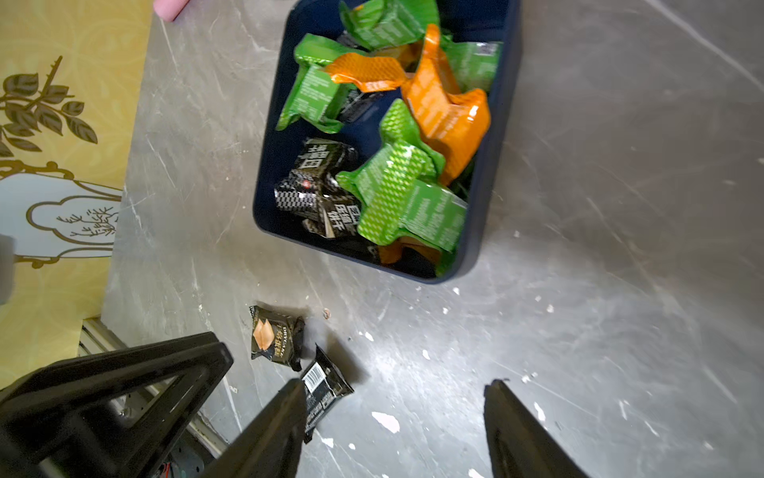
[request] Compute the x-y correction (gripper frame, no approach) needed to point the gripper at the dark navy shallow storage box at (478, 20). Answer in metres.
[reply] right: 0.065 metres, then up: 0.134 metres
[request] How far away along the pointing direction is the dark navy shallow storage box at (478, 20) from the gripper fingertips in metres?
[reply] approx. 0.182 metres
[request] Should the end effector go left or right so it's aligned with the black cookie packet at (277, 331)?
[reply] left
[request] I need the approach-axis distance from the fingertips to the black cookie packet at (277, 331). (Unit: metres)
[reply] approx. 0.139 metres
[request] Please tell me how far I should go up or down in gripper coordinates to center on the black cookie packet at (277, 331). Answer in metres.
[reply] down: 0.109 metres
